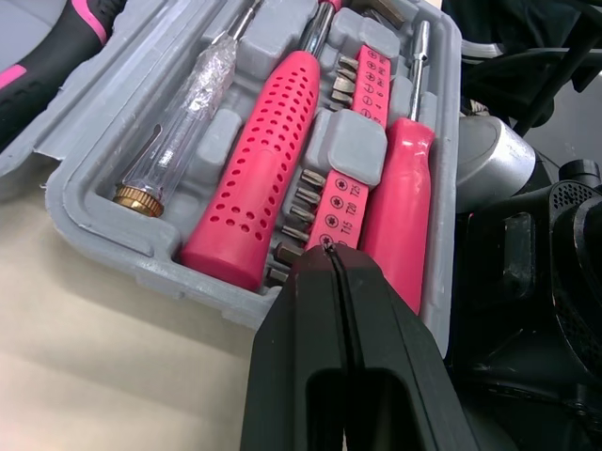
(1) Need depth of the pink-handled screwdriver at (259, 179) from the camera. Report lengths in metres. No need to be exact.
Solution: 0.11 metres.
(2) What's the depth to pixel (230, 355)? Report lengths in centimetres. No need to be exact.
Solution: 10 centimetres.
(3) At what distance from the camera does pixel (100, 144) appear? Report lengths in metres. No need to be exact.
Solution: 0.09 metres.
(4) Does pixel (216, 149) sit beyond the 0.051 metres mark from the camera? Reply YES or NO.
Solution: YES.
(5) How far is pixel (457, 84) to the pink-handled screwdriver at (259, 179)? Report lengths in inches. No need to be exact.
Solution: 5 inches.
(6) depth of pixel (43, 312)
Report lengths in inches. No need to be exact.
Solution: 3 inches.
